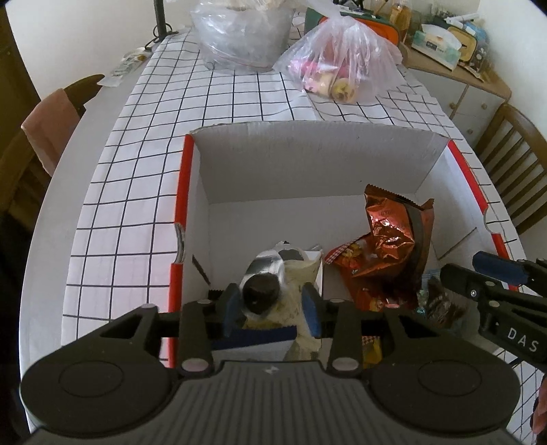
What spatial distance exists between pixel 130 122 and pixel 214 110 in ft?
0.494

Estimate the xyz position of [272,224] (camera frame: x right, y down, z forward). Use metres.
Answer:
(0.001, -0.004, 0.278)

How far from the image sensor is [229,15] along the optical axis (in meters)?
0.343

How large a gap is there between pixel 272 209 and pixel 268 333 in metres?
0.157

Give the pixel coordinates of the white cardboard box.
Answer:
(308, 161)

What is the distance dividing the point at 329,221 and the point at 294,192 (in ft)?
0.168

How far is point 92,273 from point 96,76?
56.2cm

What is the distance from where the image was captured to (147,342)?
0.068 metres

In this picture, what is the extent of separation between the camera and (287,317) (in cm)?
16.4

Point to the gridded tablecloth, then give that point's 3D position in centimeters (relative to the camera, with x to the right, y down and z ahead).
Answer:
(137,171), at (-18.3, -7.8, 31.1)

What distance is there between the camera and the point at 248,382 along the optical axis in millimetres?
53

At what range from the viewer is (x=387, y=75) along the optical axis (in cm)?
35.0

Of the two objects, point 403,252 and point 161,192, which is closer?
point 403,252

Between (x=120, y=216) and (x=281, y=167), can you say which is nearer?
(x=281, y=167)

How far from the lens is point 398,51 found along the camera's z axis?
362 millimetres

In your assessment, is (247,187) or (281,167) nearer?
(281,167)

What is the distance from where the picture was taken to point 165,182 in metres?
0.302

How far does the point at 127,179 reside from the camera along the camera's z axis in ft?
0.998

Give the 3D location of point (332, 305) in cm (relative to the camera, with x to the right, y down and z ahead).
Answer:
(2.5, 3.2, 10.0)
